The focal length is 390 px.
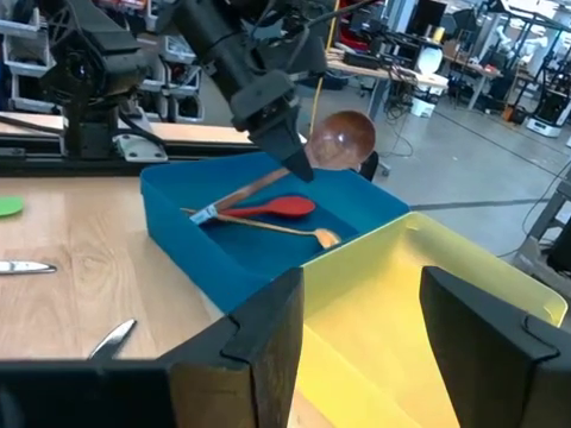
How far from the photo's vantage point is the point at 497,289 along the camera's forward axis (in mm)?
395

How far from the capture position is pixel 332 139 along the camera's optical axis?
0.392 m

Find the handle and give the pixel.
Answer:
(245, 190)

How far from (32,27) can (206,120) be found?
1.197 meters

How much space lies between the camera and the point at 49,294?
0.320 metres

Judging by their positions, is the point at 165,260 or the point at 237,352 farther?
the point at 165,260

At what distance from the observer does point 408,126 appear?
450.9cm

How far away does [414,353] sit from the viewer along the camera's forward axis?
1.129ft

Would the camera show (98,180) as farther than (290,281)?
Yes

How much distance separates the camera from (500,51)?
17.192 feet

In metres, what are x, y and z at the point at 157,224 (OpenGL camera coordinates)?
(-0.120, -0.010, -0.379)

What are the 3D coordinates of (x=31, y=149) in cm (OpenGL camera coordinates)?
(-29.1, 7.5, -47.3)

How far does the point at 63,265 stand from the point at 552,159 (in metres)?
5.375

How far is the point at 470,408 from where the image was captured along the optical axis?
0.074 meters

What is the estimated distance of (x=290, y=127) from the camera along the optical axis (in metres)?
0.378

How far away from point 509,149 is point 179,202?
17.113ft

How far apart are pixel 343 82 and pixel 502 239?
1731 millimetres

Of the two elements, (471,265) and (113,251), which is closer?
(113,251)
